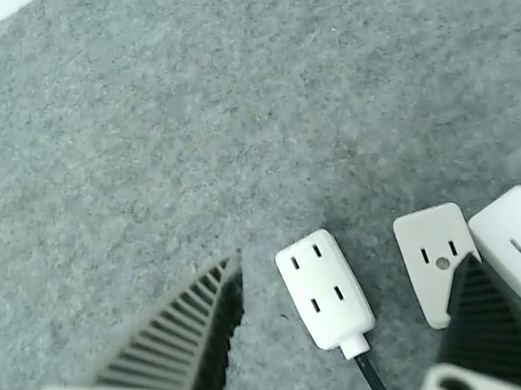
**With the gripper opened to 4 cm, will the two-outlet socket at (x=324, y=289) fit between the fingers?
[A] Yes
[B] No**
A

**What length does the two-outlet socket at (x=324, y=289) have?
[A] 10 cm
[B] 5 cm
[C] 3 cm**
B

